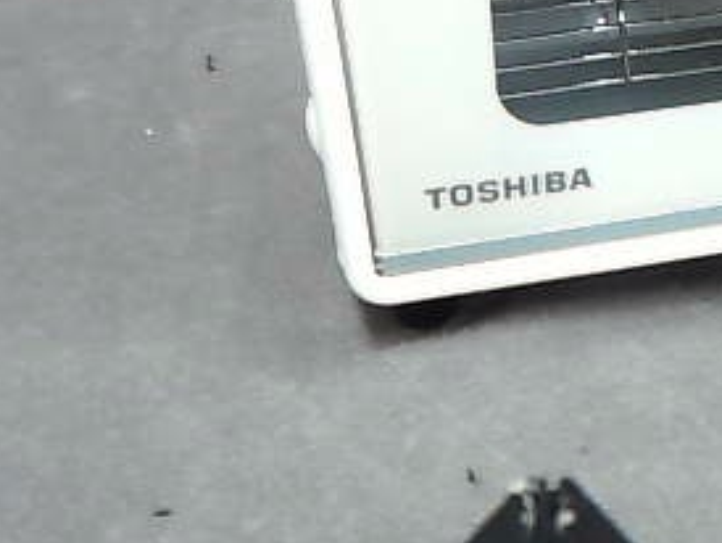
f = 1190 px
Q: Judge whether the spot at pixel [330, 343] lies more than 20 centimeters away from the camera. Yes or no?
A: yes
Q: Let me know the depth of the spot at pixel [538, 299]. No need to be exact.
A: 33 centimeters
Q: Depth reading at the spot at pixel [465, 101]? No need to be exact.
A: 27 centimeters
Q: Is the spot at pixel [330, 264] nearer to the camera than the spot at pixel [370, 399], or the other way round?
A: the spot at pixel [370, 399]
